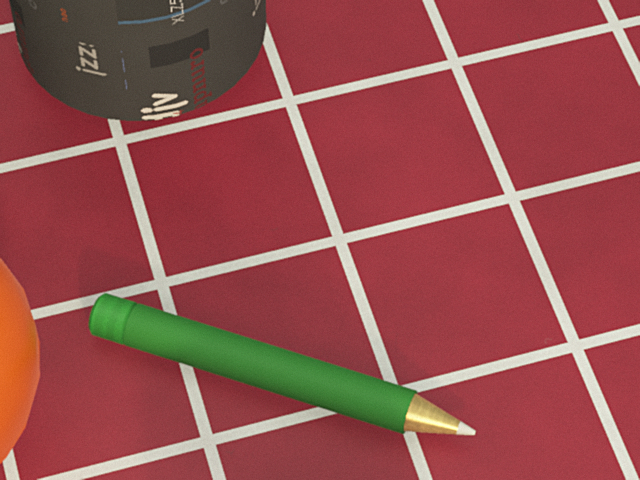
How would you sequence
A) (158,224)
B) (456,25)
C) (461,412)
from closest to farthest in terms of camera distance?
(461,412), (158,224), (456,25)

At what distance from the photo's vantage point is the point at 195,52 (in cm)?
54.8

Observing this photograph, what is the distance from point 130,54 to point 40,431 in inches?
4.22

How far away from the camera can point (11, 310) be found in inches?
18.65

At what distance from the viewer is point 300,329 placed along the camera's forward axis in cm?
53.3

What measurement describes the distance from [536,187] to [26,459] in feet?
0.538

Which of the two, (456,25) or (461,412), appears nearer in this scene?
(461,412)

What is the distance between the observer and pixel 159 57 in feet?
1.783

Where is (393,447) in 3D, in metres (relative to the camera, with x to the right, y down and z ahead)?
(0.019, 0.054, 0.513)

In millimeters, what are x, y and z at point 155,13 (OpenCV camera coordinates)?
(-44, -61, 528)

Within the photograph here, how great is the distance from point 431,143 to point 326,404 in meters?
0.096

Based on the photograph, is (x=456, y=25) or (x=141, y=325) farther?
(x=456, y=25)

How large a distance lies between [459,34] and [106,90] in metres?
0.111

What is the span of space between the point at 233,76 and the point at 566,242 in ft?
0.354

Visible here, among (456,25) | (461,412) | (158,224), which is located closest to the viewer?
(461,412)

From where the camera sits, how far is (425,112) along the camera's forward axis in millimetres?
575

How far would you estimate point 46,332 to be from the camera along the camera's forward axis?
53.3 centimetres

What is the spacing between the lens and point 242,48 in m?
0.564

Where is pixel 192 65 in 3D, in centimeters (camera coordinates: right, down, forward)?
(-3.6, -4.9, 55.1)

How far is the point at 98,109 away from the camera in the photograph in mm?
564

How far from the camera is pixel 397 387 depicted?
510 mm
